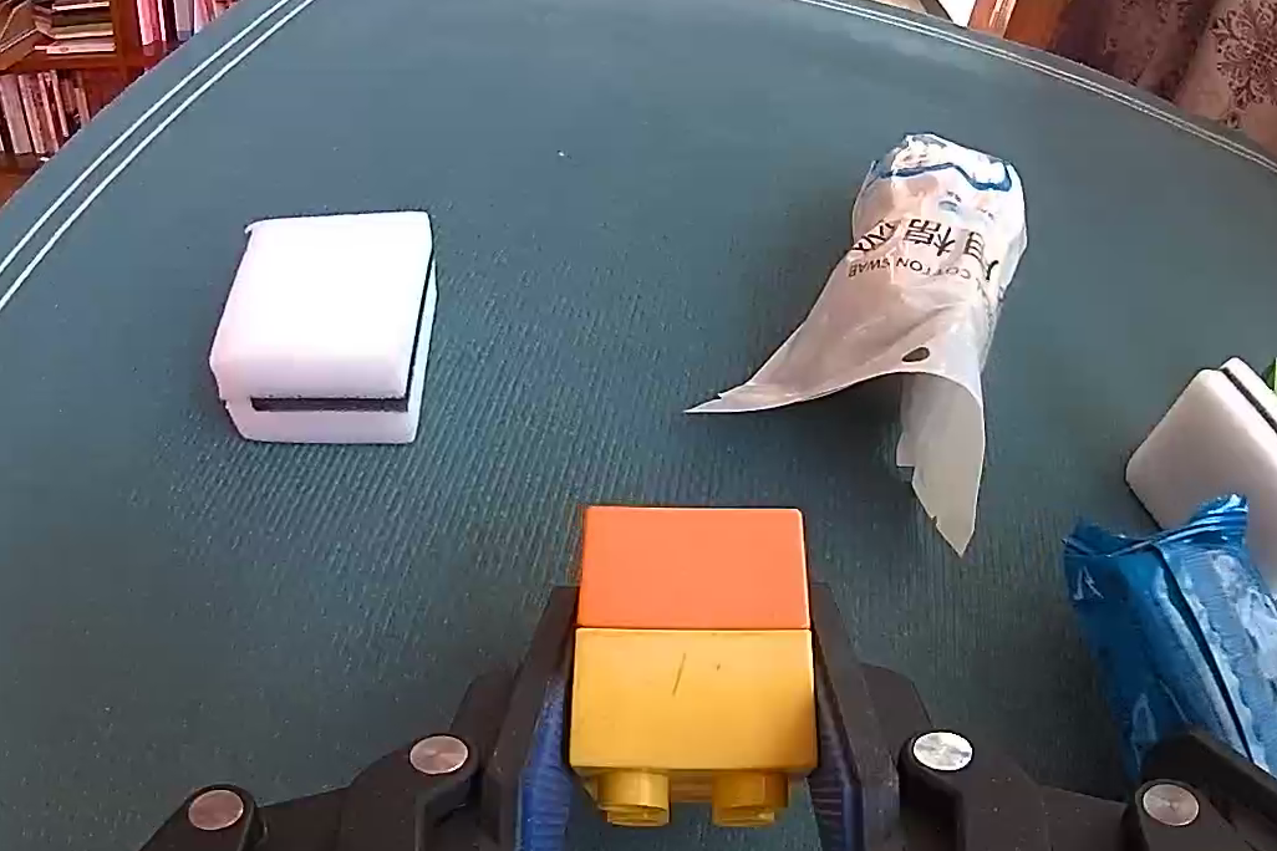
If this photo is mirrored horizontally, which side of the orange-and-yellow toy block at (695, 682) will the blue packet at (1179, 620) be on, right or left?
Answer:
Left
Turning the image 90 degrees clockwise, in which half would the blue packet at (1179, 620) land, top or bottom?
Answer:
Bottom
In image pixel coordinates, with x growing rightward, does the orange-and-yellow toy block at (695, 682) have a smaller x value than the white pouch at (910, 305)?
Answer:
Yes
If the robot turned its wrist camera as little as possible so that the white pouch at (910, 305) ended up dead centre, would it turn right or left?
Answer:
Right
